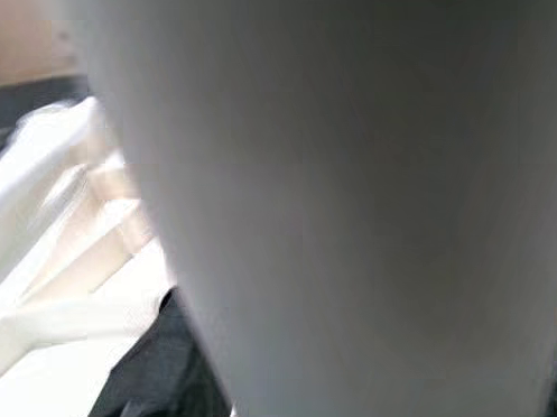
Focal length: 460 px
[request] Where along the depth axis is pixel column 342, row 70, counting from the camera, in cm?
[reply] That's 4.7 centimetres.
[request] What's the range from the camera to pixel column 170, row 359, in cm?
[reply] The depth is 6.6 centimetres.
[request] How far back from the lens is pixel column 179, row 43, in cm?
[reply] 5.0 centimetres from the camera.
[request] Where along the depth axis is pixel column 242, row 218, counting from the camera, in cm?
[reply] Its depth is about 5.5 centimetres.
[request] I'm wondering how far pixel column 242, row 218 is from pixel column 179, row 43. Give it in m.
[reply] I get 0.021 metres.
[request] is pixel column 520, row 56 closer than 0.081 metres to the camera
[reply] yes
